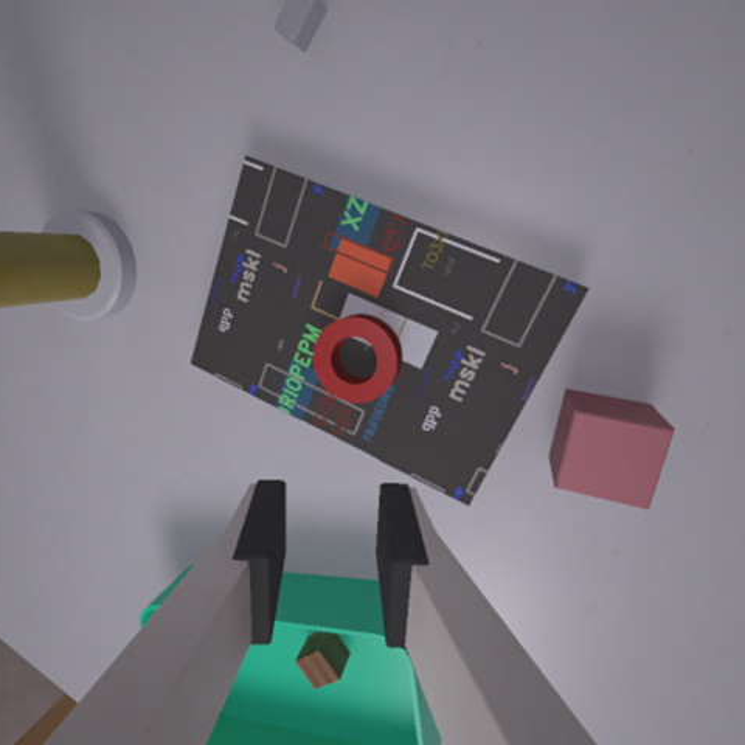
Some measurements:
Relative to where the jaws point in the wrist view, the block located at <323, 658> is 255 millimeters down.
Projected onto the approach axis, the distance from the fingertips to the roll of tape located at <337, 371> comes to 190 millimeters.
The gripper is lined up with the book located at <404, 280> once it moves 44 millimeters right and 46 millimeters up.
To point straight at the block located at <300, 20>, the robot's hand shifts in its camera picture up.
Relative to my fingers, the cube located at <609, 447> is on my right.
